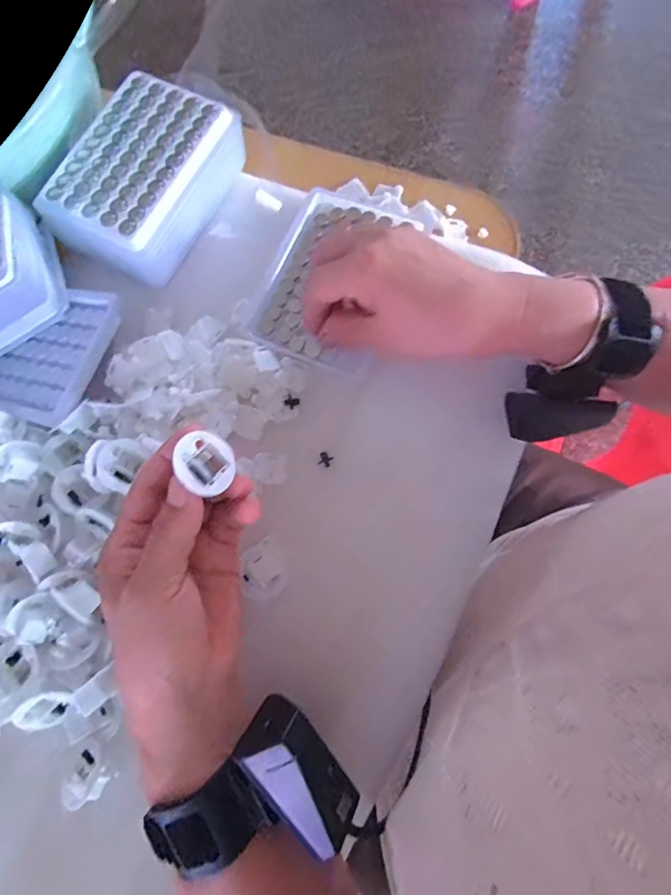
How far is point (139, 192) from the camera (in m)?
0.33
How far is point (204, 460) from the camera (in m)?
0.24
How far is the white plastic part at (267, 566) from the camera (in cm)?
29.5
